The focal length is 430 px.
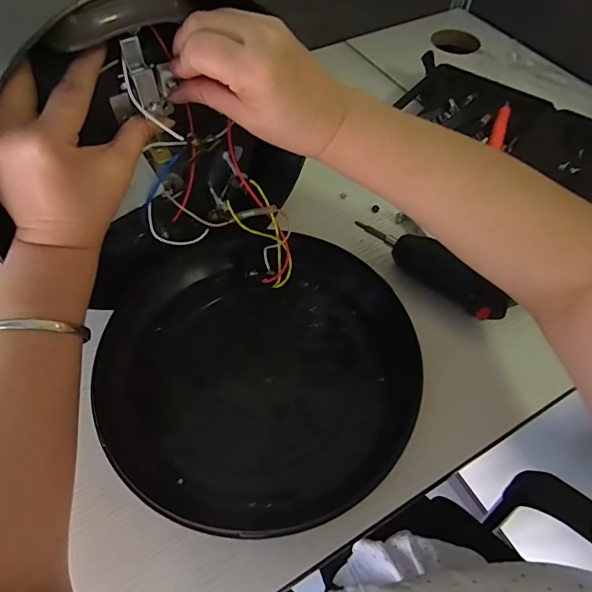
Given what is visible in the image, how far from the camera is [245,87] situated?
24.7cm

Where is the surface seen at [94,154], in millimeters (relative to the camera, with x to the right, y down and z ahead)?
(-119, -84, 254)

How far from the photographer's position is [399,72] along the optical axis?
67.8 cm

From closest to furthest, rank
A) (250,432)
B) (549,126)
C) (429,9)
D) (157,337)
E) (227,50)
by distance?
(227,50) < (250,432) < (157,337) < (549,126) < (429,9)

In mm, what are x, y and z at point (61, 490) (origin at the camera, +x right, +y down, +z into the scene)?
(-135, 112, 249)

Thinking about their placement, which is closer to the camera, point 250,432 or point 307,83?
point 307,83

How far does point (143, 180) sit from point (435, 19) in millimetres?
711

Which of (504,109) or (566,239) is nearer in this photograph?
(566,239)

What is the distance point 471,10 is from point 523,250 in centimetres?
71.3

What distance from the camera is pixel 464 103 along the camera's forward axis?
1.984 ft

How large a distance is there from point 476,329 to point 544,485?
22.0 centimetres

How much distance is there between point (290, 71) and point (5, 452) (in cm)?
25.8

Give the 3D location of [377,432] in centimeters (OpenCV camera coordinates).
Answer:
(6.4, 10.7, 33.9)

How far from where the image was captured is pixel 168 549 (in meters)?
0.303

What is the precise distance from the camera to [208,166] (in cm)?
39.6

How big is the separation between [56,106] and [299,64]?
13.9 cm

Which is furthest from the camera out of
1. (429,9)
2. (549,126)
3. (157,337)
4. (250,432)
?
(429,9)

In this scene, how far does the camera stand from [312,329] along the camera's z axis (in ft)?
1.296

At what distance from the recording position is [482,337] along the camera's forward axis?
40.1 centimetres

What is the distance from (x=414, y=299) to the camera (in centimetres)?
43.3

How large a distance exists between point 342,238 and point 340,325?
4.70 inches

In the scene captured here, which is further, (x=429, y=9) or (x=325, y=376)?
(x=429, y=9)

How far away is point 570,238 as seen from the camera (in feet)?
0.881
